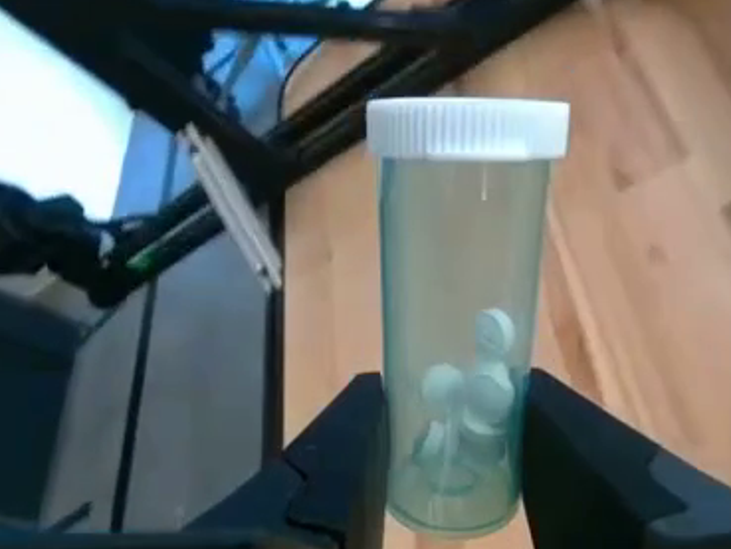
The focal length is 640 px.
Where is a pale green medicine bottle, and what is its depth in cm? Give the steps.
Pixel: (464, 328)
Endpoints: (468, 98), (468, 536)
Apparent size = 536 - 98 = 438 px
Real size ≈ 6.3 cm
Depth = focal length × real size / apparent size = 640 × 6.3 / 438 = 9.2 cm
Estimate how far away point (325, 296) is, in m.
0.50
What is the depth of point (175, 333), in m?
2.16
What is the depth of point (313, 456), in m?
0.07
